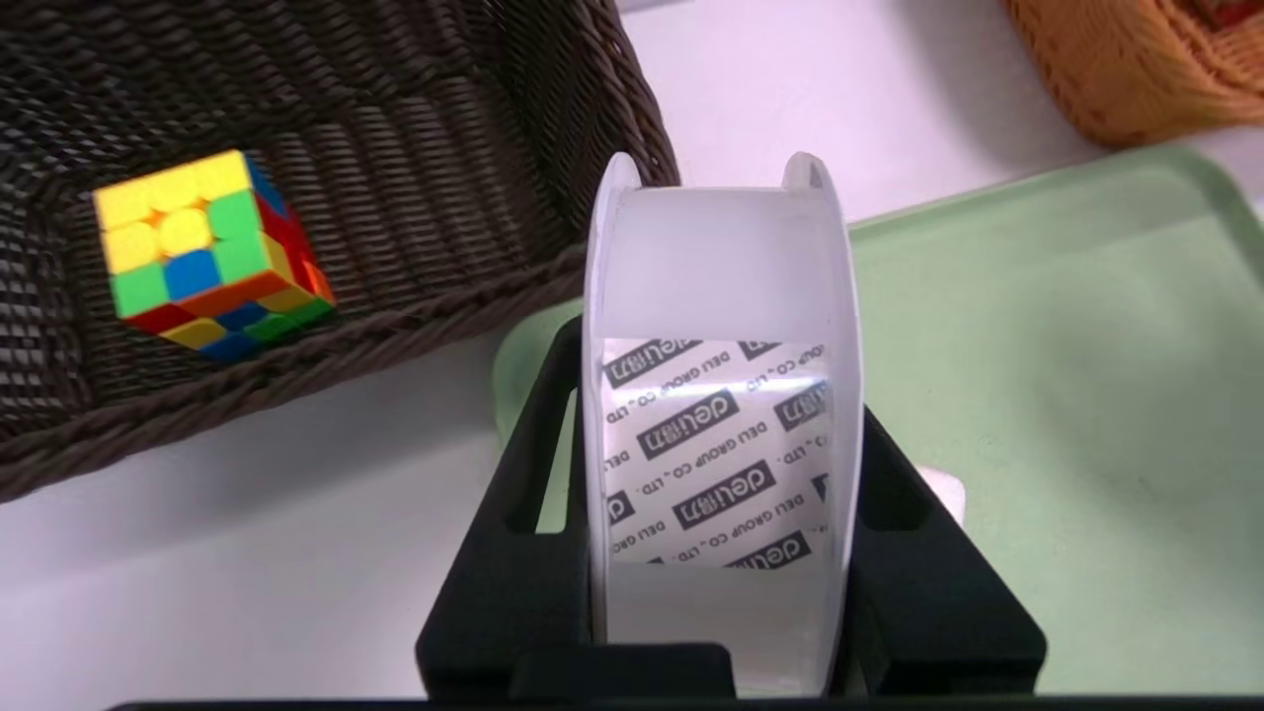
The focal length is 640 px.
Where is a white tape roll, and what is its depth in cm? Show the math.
Position in the image: (722, 319)
Edge pixels: (585, 425), (861, 423)
Apparent size = √((861 − 585)² + (425 − 423)²) = 276 px
Actual size ≈ 5.2 cm
Depth = focal length × actual size ÷ apparent size = 640 × 5.2 ÷ 276 = 12.1 cm
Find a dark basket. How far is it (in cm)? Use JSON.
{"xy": [432, 117], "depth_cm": 32.3}
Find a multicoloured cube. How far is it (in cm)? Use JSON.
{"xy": [217, 279], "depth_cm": 23.2}
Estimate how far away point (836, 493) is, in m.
0.118
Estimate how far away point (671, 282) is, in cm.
13.3
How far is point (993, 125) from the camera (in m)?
0.341
